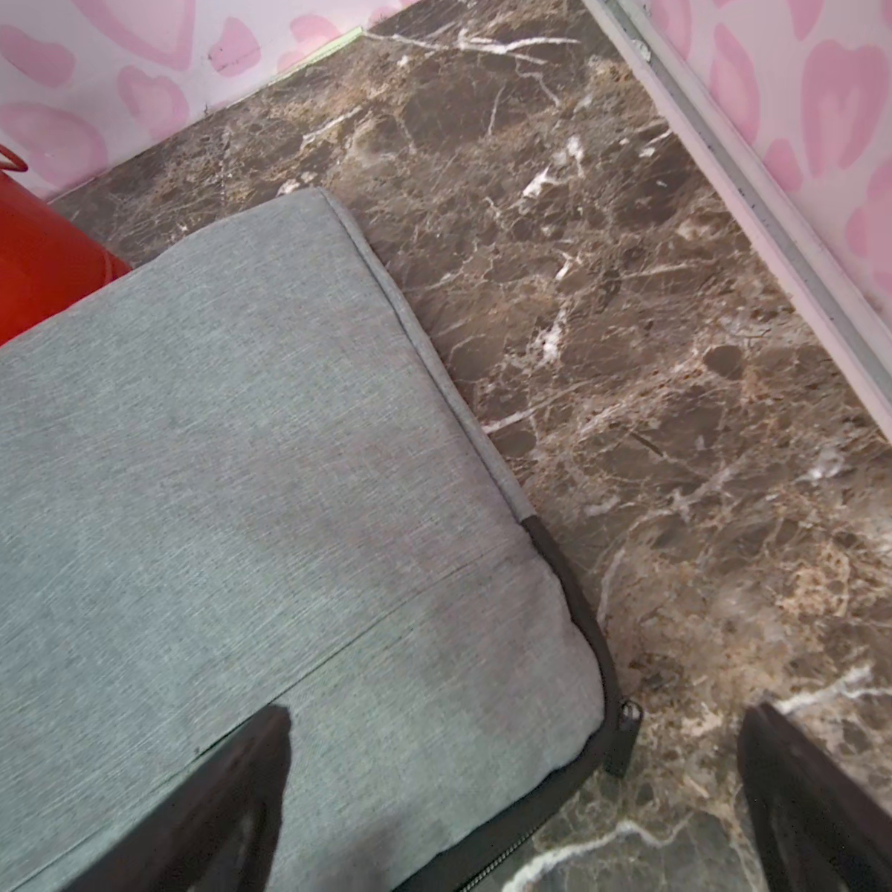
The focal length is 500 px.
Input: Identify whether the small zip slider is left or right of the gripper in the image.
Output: right
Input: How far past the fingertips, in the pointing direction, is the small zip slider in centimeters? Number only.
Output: 6.1
